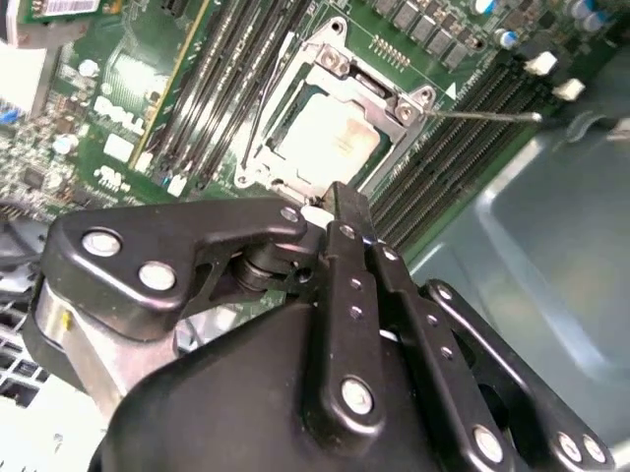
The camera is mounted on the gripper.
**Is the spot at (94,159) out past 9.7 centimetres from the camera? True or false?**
True

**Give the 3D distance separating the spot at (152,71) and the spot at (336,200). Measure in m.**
I'd say 0.121 metres.

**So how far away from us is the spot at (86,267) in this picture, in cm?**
I'd say 6.5 centimetres.

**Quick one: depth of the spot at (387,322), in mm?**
Estimated at 100 millimetres.

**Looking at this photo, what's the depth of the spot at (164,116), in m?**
Estimated at 0.189 metres.

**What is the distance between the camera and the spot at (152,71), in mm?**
About 194 millimetres.

